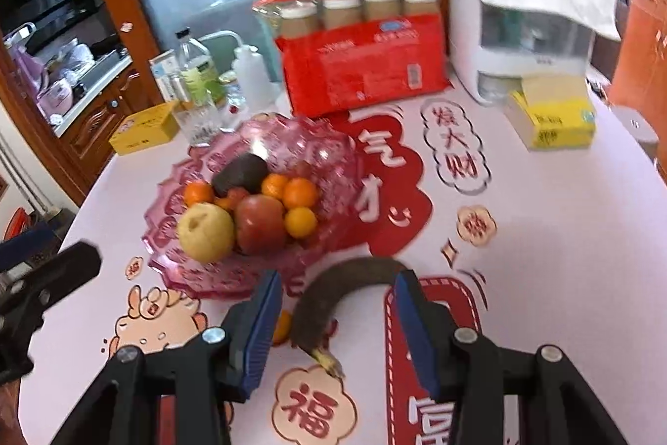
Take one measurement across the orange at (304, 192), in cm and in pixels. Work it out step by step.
Real size ~ 4.0 cm
Edge pixels: (283, 194), (318, 191)
Size in pixels = sqrt((318 - 283)**2 + (194 - 191)**2) = 35 px
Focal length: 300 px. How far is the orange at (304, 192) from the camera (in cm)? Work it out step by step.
Distance = focal length * real size / size in pixels = 300 * 4.0 / 35 = 34.3 cm
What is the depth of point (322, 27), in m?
0.41
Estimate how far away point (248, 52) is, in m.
0.50
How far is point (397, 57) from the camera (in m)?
0.45
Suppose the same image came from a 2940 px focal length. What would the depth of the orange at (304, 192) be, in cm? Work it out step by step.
Distance = focal length * real size / size in pixels = 2940 * 4.0 / 35 = 336.0 cm
